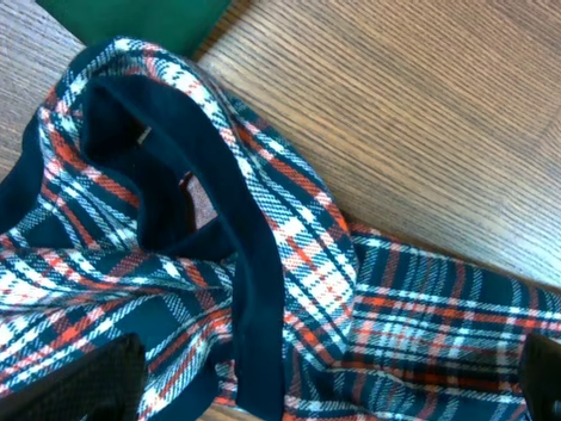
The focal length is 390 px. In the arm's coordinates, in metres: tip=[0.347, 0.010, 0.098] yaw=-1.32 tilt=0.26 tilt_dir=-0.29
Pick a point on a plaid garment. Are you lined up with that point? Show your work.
Plaid garment: at (408, 322)
Spot straight below the gripper: (305, 230)
Offset right in the picture ~ 0.053 m
Offset up in the picture ~ -0.048 m
Picture right, in the arm's axes = (cos(yaw), sin(yaw)) = (cos(-1.32), sin(-1.32)) = (0.248, -0.969)
Picture up, in the arm's axes = (-sin(yaw), cos(yaw)) = (0.969, 0.248)
Move = offset right * picture right + offset up * picture up = 0.053 * (0.248, -0.969) + (-0.048) * (0.969, 0.248) = (-0.033, -0.063) m
New position = tip + move = (0.347, 0.010) + (-0.033, -0.063) = (0.314, -0.053) m
Length of the move = sqrt((-0.033)**2 + (-0.063)**2) = 0.071 m
Lined up (within 0.02 m)? 0.071 >= 0.02, so no
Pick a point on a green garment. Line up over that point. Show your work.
Green garment: at (172, 23)
Spot straight below the gripper: (305, 230)
Offset right in the picture ~ -0.053 m
Offset up in the picture ~ 0.093 m
Picture right, in the arm's axes = (cos(yaw), sin(yaw)) = (cos(-1.32), sin(-1.32)) = (0.248, -0.969)
Picture up, in the arm's axes = (-sin(yaw), cos(yaw)) = (0.969, 0.248)
Move = offset right * picture right + offset up * picture up = -0.053 * (0.248, -0.969) + 0.093 * (0.969, 0.248) = (0.077, 0.074) m
New position = tip + move = (0.347, 0.010) + (0.077, 0.074) = (0.424, 0.084) m
Length of the move = sqrt(0.077**2 + 0.074**2) = 0.107 m
Lined up before moving (within 0.02 m)? 0.107 >= 0.02, so no
